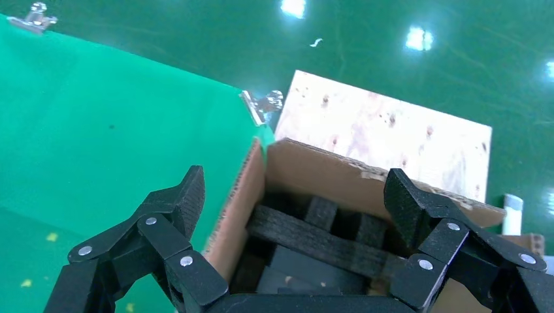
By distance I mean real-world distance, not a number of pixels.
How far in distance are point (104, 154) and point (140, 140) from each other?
0.058 metres

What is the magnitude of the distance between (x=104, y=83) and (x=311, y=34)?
37.0cm

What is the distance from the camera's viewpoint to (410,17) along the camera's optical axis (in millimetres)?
523

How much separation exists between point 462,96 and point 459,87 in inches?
0.68

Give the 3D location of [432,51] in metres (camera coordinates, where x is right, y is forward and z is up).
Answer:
(0.273, 0.502, 0.192)

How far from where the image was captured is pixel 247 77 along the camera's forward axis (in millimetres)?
494

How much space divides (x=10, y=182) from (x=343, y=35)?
0.598 meters

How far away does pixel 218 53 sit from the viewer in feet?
1.670

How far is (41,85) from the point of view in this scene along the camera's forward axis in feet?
1.577

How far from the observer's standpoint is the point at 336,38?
0.512 metres

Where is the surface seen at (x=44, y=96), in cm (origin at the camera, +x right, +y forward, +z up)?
(-39.6, 47.5, 10.6)

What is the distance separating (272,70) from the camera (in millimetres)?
497

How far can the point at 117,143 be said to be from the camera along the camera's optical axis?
45.3 centimetres

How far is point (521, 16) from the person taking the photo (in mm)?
523

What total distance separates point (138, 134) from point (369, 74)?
0.399 meters

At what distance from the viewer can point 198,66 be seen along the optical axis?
0.502 metres

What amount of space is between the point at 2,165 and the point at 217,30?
1.351 feet

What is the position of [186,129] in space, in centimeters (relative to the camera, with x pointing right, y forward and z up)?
(-14.9, 45.9, 4.9)
